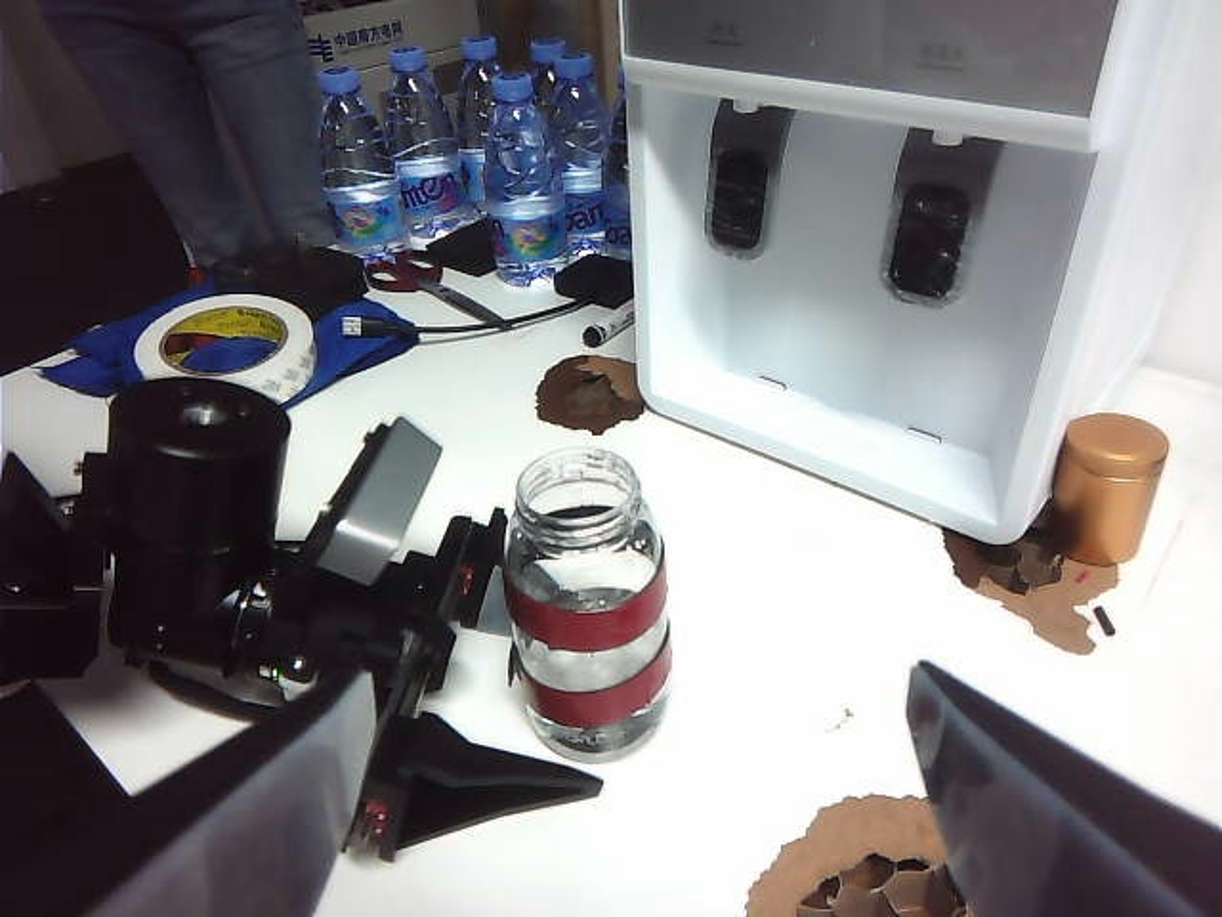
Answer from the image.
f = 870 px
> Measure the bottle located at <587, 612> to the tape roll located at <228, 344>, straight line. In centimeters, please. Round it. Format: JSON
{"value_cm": 45}
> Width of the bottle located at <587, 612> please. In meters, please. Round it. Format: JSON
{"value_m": 0.06}
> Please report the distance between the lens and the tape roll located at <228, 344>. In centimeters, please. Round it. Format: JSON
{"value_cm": 65}
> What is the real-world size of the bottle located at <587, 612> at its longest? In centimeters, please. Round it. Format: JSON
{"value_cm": 14}
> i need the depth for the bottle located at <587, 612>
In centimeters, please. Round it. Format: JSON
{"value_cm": 32}
